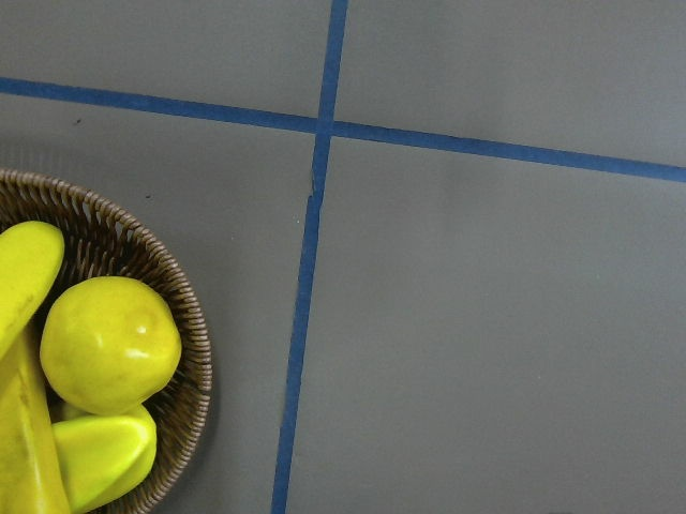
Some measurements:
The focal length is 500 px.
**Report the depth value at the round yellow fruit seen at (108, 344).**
256 mm

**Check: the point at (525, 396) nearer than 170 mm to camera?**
no

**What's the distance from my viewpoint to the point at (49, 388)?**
274 mm

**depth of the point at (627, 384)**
354 mm

